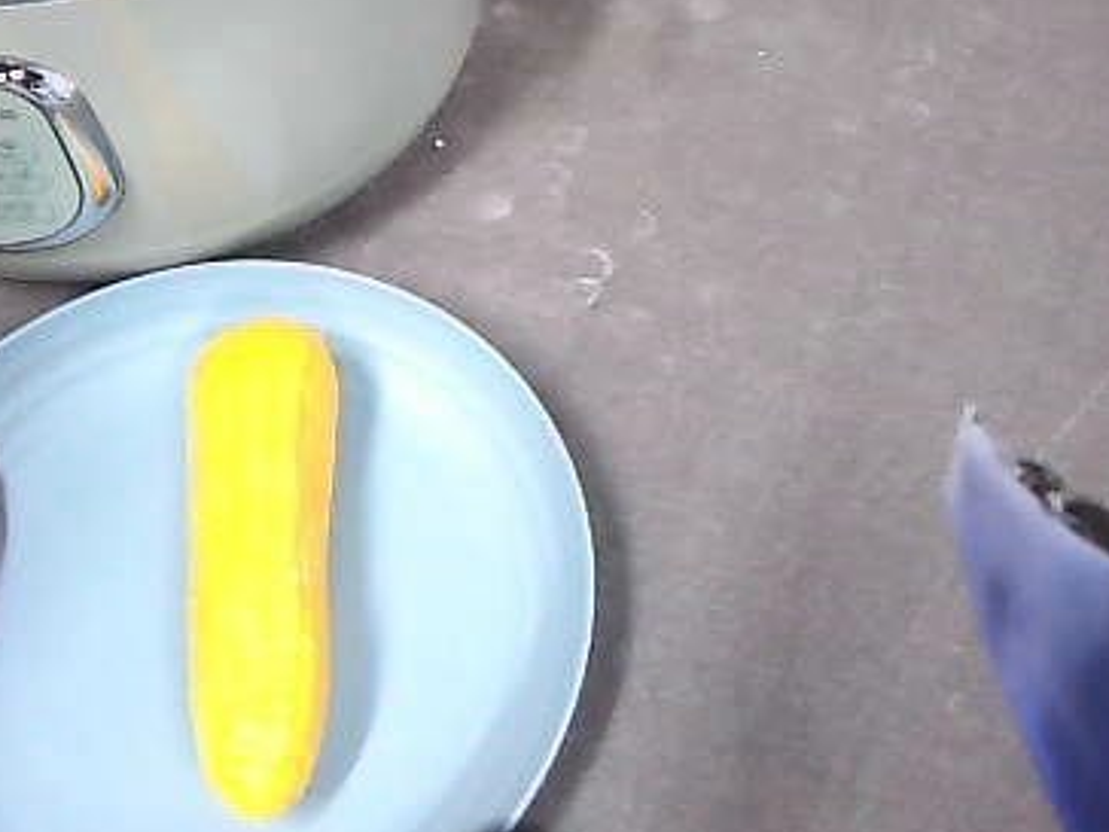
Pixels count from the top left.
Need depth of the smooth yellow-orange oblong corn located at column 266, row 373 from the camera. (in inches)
14.7 inches
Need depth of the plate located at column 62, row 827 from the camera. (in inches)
13.1 inches
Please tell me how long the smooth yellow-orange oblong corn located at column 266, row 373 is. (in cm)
12.8 centimetres
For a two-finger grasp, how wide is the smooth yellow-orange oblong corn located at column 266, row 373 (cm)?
3.4 centimetres
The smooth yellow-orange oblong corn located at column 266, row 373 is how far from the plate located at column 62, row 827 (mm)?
120 millimetres
